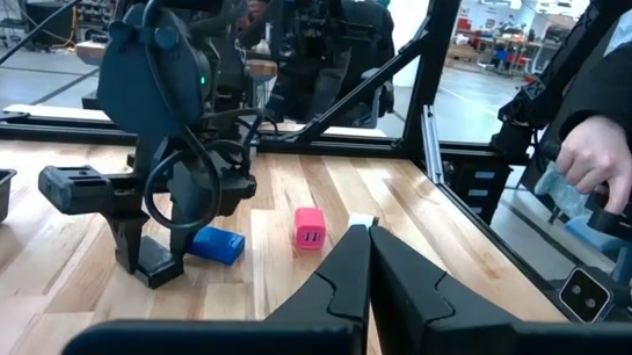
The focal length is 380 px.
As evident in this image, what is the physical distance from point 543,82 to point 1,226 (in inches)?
32.87

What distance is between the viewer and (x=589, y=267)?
1.185 ft

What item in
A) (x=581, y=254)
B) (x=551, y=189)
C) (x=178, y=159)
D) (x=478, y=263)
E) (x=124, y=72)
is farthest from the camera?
(x=551, y=189)

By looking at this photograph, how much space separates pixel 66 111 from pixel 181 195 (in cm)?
54.2

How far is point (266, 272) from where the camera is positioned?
0.39m

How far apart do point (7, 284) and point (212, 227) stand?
0.587ft

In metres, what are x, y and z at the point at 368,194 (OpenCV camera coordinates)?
(0.081, 0.026, 0.579)

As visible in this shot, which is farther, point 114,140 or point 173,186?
point 114,140

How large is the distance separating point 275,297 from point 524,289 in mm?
278

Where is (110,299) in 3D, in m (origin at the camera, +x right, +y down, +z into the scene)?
(-0.178, 0.106, 0.330)

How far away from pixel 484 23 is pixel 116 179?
474.9 centimetres

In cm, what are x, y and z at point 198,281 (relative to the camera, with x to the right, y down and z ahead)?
(-11.2, 10.0, 36.3)

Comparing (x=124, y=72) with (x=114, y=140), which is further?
(x=114, y=140)

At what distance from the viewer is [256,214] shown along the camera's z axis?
488 millimetres

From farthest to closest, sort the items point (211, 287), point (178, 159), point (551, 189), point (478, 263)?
point (551, 189) → point (478, 263) → point (211, 287) → point (178, 159)

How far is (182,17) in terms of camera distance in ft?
0.88

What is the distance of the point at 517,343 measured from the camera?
1.36 inches

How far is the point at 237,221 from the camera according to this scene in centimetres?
46.8

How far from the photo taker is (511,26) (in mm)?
4091

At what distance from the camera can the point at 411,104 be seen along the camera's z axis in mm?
699

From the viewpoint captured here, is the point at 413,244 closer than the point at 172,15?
No

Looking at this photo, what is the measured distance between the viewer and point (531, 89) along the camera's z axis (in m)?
0.71

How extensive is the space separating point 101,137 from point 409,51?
53.6 cm
